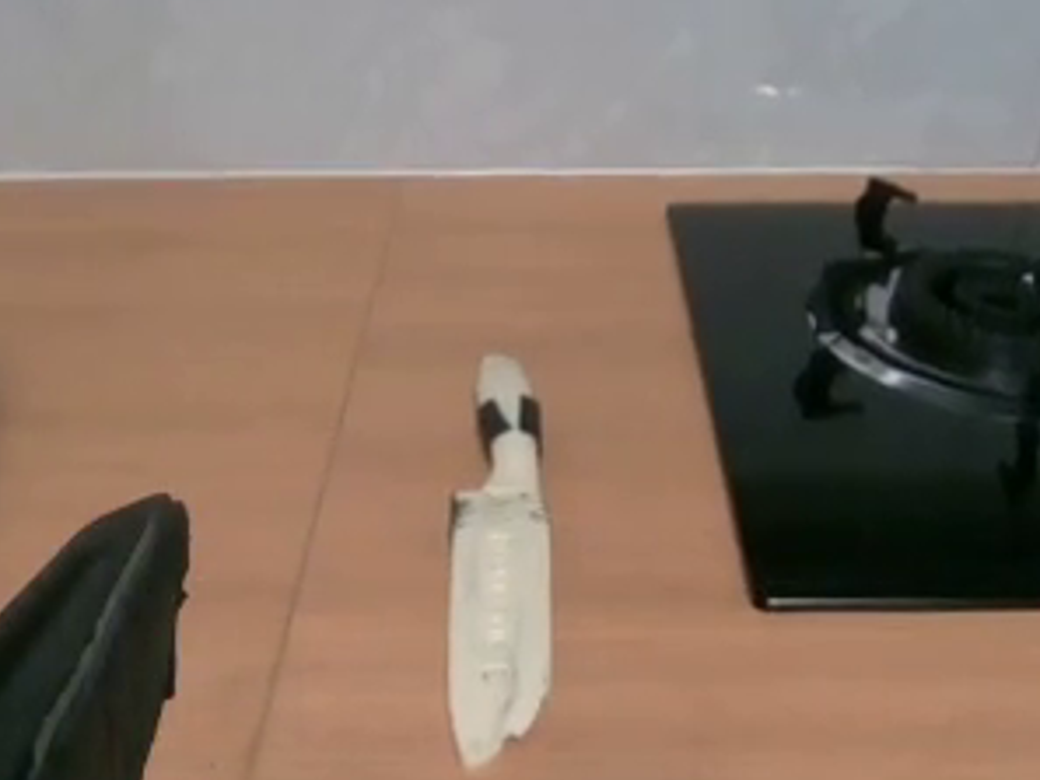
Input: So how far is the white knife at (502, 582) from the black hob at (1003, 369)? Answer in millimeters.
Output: 318mm.
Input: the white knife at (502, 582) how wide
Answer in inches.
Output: 1.6in.
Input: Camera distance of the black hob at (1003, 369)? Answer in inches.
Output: 23.9in.
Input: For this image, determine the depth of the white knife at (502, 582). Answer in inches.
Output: 18.4in.
